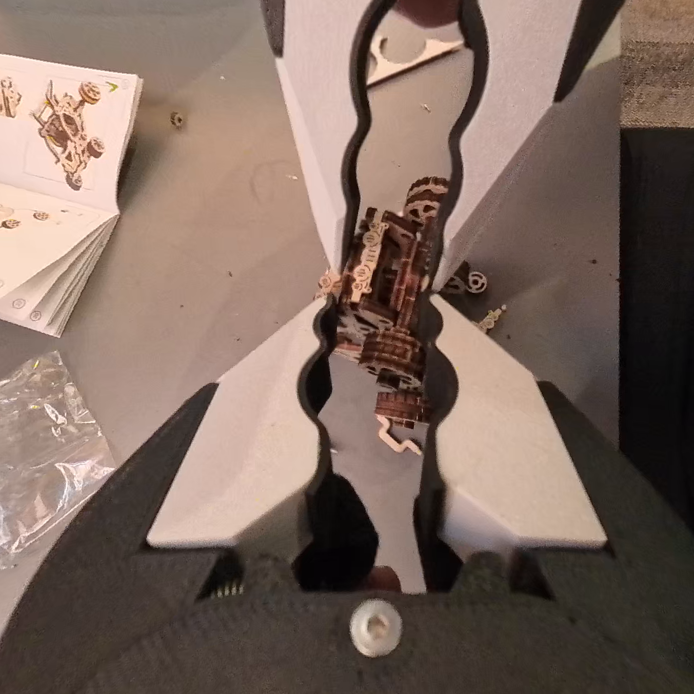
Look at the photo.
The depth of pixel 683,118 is 93.6 centimeters.
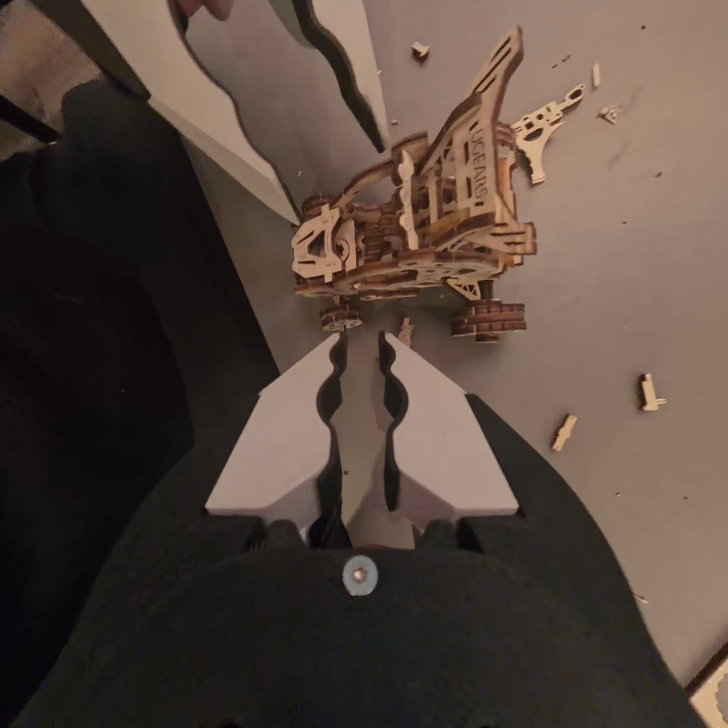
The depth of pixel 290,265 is 18.5 centimeters.
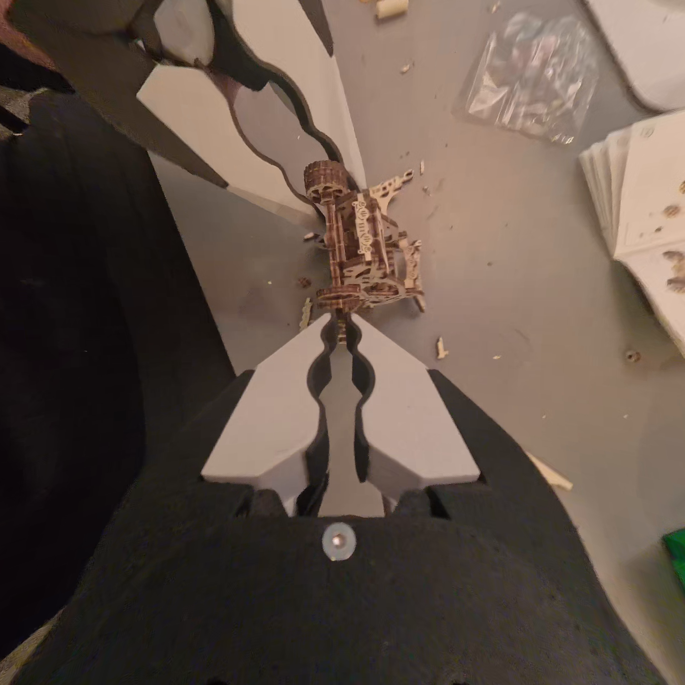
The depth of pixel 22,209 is 23.2 centimeters.
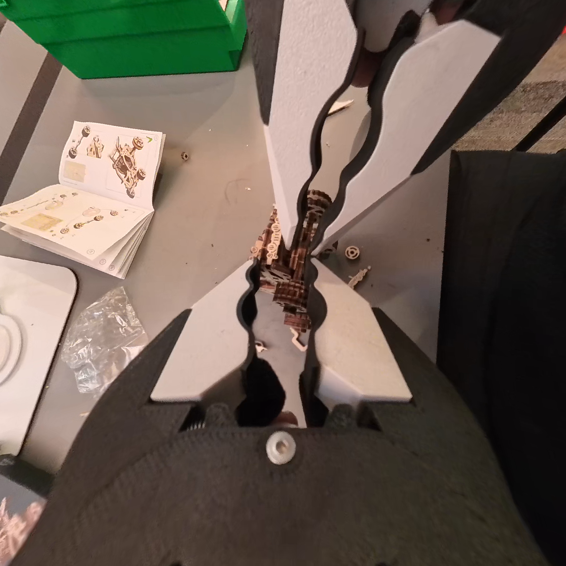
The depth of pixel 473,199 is 22.3 centimeters.
